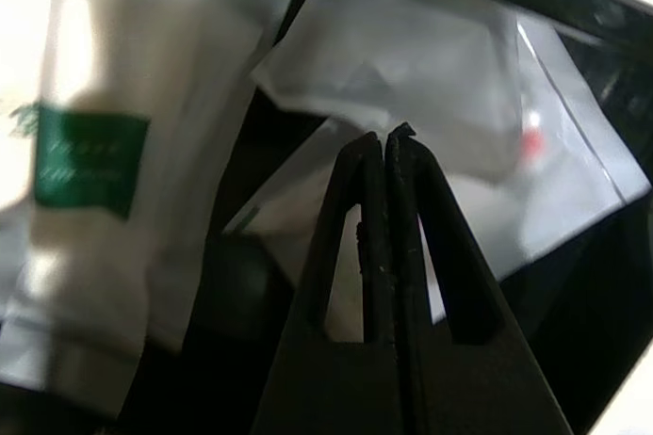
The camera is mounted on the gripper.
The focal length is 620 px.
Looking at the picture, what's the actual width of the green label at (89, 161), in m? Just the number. 0.024
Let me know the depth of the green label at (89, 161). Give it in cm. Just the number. 15.0
